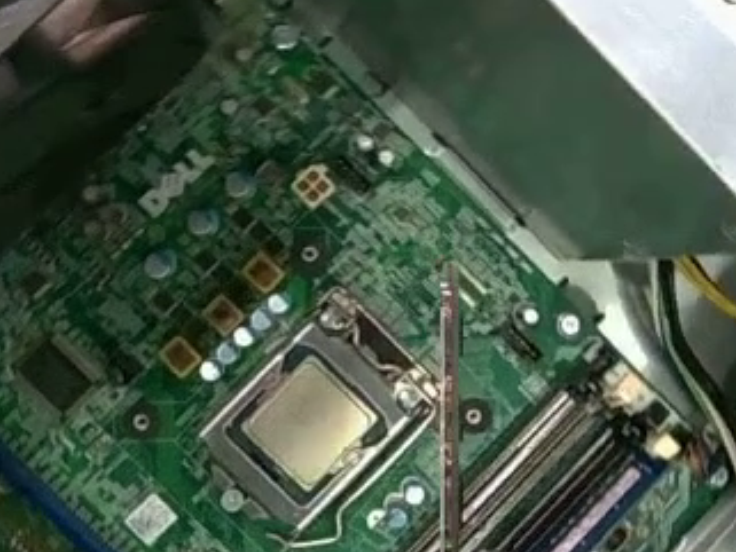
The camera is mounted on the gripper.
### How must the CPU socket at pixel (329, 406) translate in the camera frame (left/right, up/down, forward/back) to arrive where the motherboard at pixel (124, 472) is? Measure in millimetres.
65 mm left, 21 mm down and 1 mm back.

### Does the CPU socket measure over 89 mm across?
No.

